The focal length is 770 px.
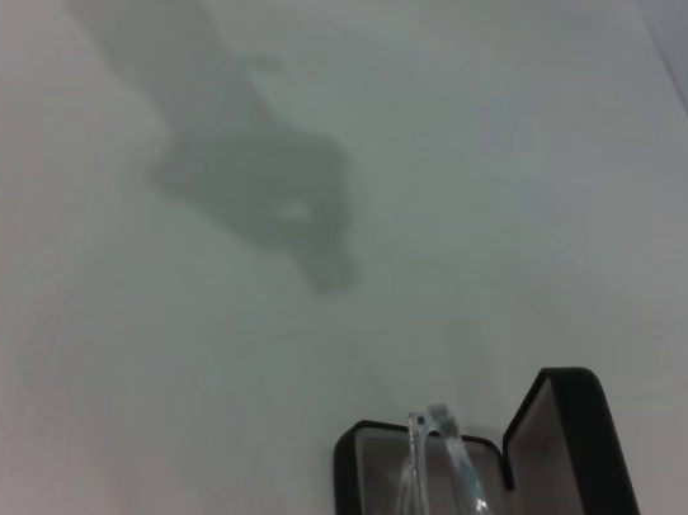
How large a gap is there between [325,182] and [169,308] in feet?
0.35

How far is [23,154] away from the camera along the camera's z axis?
0.938 feet

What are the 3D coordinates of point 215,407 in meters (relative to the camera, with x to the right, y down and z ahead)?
(-0.045, 0.053, 0.268)

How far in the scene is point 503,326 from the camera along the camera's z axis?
0.36 meters

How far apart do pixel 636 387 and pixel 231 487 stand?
22.4 centimetres

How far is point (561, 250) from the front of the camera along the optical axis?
41.9 cm

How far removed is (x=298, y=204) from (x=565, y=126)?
22.5cm

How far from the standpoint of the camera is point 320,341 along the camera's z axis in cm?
30.1

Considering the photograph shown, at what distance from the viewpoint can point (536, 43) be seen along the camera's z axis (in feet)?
1.72

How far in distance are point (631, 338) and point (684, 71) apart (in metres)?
0.26

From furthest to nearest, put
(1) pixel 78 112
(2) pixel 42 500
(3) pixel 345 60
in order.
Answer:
(3) pixel 345 60 > (1) pixel 78 112 > (2) pixel 42 500

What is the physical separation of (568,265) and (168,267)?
0.732 feet

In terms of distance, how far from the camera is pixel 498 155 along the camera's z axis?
1.435 feet

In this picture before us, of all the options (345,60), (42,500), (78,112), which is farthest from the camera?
(345,60)

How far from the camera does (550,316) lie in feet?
1.25

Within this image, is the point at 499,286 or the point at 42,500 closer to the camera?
the point at 42,500

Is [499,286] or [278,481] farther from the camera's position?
[499,286]

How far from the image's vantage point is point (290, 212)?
13.23 inches

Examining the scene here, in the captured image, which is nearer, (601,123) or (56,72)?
(56,72)

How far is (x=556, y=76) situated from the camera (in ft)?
1.70

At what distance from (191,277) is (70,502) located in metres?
0.09

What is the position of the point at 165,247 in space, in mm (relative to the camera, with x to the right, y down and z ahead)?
(-68, -4, 295)

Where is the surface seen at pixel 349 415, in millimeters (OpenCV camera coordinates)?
(2, 60, 289)
